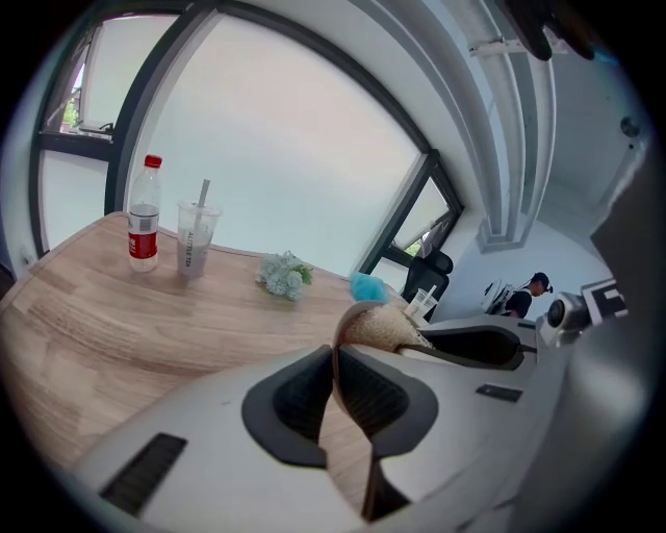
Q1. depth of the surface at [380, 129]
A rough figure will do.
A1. 0.77 meters

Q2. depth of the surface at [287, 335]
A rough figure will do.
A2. 0.30 meters

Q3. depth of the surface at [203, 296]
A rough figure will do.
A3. 0.26 meters

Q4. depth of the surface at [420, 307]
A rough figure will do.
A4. 0.54 meters

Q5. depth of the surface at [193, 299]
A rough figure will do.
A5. 0.24 meters

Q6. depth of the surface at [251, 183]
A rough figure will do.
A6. 0.67 meters

